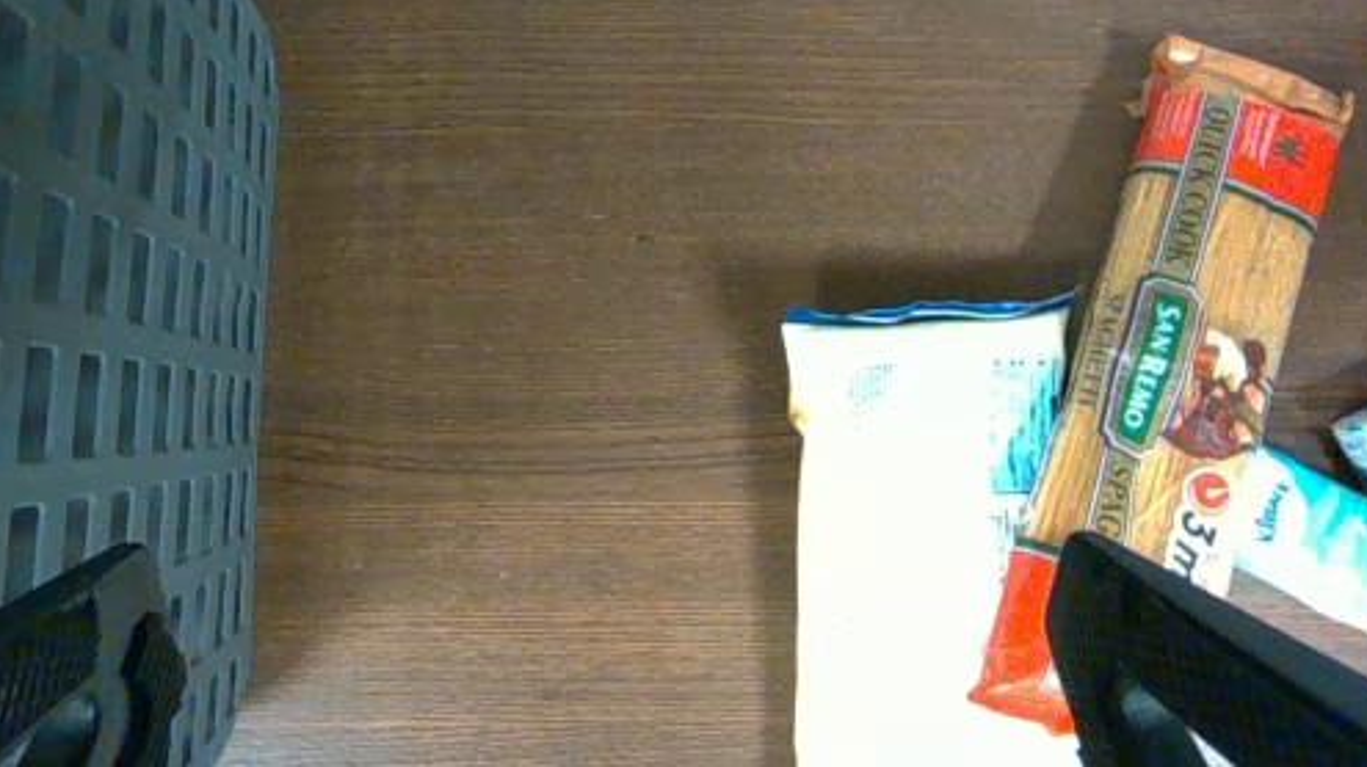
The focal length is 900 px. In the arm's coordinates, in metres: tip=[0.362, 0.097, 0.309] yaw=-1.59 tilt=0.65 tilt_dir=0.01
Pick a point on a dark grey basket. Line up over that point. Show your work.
Dark grey basket: at (6, 103)
Where the gripper would land: (625, 482)
Error right in the picture ≈ -0.138 m
Error up in the picture ≈ 0.089 m
Picture right, in the arm's axes = (cos(yaw), sin(yaw)) = (cos(-1.59), sin(-1.59)) = (-0.019, -1.000)
Picture up, in the arm's axes = (-sin(yaw), cos(yaw)) = (1.000, -0.019)
Move = error right × picture right + error up × picture up = -0.138 × (-0.019, -1.000) + 0.089 × (1.000, -0.019) = (0.092, 0.136) m
Target = tip + move = (0.362, 0.097) + (0.092, 0.136) = (0.454, 0.233) m
Length of the move = √(0.092² + 0.136²) = 0.164 m
Lined up to begin with (within 0.02 m)? 0.164 ≥ 0.02, so no
